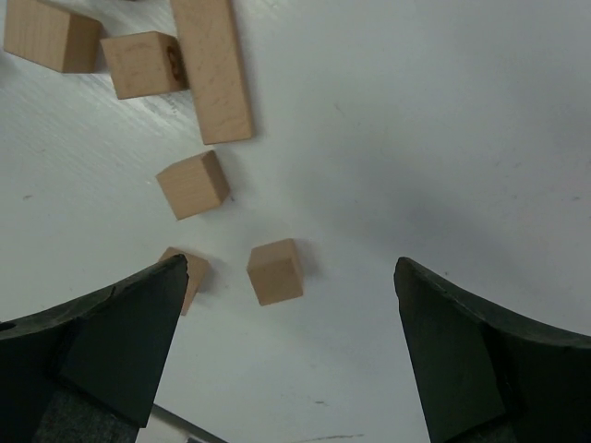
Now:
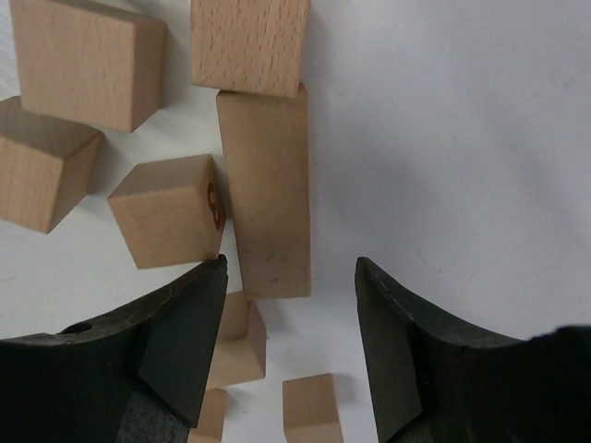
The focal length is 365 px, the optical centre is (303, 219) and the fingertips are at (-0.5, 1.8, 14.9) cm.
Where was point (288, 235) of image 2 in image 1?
[227, 80]
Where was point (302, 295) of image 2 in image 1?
[246, 138]
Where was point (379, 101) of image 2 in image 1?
out of view
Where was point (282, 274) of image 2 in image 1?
[227, 115]
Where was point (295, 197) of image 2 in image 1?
[226, 47]
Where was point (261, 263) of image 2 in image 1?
[211, 106]
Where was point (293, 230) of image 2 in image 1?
[229, 75]
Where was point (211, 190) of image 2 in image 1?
[171, 52]
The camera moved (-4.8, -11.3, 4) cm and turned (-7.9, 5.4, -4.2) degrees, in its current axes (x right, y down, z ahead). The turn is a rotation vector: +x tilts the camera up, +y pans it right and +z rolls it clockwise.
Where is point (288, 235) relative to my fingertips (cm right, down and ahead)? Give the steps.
In image 1: (227, 80)
Lens distortion: small
Corrected for the turn = (227, 80) rotated by (7.9, -5.4, 4.2) degrees = (197, 7)
Shift in y = 7 - 235 = -228 px
Pixels from centre = 7 - 219 = -212 px
Depth = (focal length * move down - pixels from centre * move ahead) / shift = (365 * (-11.3) - (-212) * 4) / (-228) = (-4124.5 - (-848)) / (-228) = -3276.5 / (-228) = 14.4 cm
Right of the camera = (x - centre x) * depth / focal length = (288 - 303) * 14.4 / 365 = -0.6 cm
Down from the camera = (y - centre y) * depth / focal length = (235 - 219) * 14.4 / 365 = 0.6 cm
From the fingertips = (right, down, depth) - fingertips = (-0.6, 0.6, 14.4) - (-0.5, 1.8, 14.9) = (-0.1, -1.2, -0.5) cm
Between the fingers? maybe
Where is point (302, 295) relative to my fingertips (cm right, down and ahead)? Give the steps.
In image 1: (246, 138)
Lens distortion: small
Corrected for the turn = (246, 138) rotated by (7.9, -5.4, 4.2) degrees = (215, 75)
Shift in y = 75 - 295 = -220 px
Pixels from centre = 75 - 219 = -144 px
Depth = (focal length * move down - pixels from centre * move ahead) / shift = (365 * (-11.3) - (-144) * 4) / (-220) = (-4124.5 - (-576)) / (-220) = -3548.5 / (-220) = 16.1 cm
Right of the camera = (x - centre x) * depth / focal length = (302 - 303) * 16.1 / 365 = 0.0 cm
Down from the camera = (y - centre y) * depth / focal length = (295 - 219) * 16.1 / 365 = 3.4 cm
From the fingertips = (right, down, depth) - fingertips = (0.0, 3.4, 16.1) - (-0.5, 1.8, 14.9) = (0.5, 1.6, 1.2) cm
Between the fingers? no
